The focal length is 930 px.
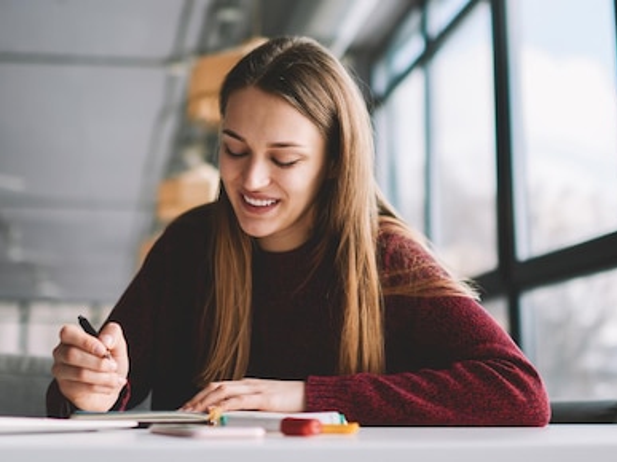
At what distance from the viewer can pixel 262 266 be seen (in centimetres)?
157

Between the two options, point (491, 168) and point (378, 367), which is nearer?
point (378, 367)

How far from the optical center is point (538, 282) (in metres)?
3.11

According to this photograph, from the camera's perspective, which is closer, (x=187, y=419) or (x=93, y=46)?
(x=187, y=419)

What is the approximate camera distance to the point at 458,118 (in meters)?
4.00

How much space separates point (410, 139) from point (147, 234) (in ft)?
14.8

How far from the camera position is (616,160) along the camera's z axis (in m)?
2.67

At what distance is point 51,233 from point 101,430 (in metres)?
8.07

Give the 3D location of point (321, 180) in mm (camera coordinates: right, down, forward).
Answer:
(21, -83, 1544)

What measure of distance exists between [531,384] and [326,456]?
606 mm

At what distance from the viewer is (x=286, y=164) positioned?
1482 mm

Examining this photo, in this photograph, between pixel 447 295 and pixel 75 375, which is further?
pixel 447 295

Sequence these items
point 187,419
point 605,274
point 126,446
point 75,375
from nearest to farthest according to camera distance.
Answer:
point 126,446
point 187,419
point 75,375
point 605,274

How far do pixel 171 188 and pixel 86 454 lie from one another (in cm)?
319

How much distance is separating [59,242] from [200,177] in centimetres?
572

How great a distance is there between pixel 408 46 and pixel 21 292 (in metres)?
8.85

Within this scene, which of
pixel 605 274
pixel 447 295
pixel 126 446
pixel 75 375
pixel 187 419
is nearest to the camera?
pixel 126 446

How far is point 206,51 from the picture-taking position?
4.68m

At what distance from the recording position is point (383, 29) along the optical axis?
192 inches

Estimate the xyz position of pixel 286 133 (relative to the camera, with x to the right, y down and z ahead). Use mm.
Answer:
(-35, -155, 1470)

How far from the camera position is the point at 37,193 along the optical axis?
7178 mm

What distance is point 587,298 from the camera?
2.82 meters

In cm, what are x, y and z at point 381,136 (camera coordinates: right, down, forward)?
(40, -52, 508)
